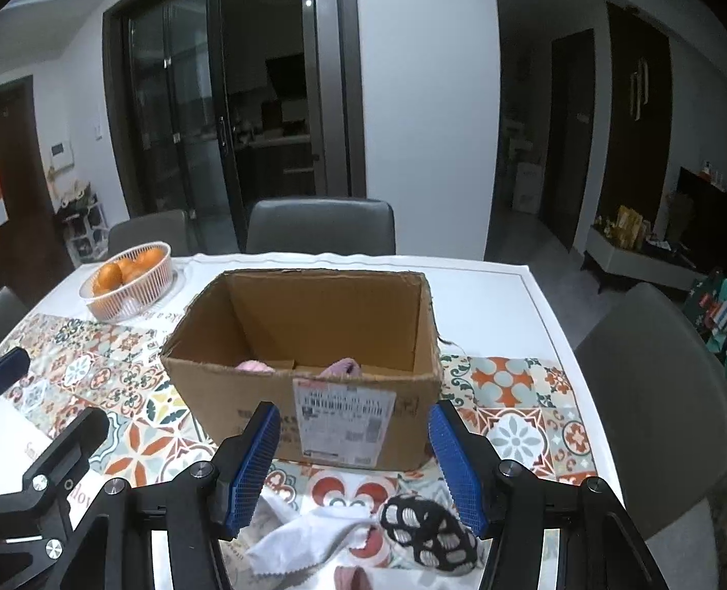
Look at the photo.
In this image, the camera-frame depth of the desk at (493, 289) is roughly 56.8cm.
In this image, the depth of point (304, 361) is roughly 40.4cm.
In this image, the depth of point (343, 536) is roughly 22.3cm.
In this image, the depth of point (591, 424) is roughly 30.2cm.
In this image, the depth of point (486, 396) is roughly 36.3cm.
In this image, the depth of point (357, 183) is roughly 141.2cm.
